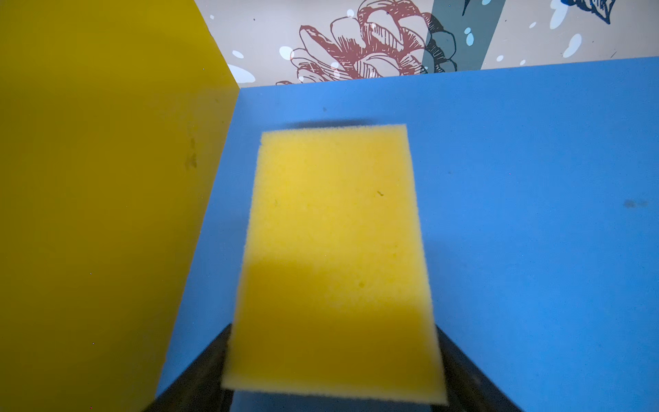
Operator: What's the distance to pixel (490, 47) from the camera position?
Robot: 320 millimeters.
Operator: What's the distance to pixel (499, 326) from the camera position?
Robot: 97 millimeters.
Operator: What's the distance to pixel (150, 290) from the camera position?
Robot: 101 millimeters.
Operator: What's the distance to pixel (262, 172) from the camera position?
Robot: 105 millimeters.
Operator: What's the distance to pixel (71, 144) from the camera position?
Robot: 73 millimeters.
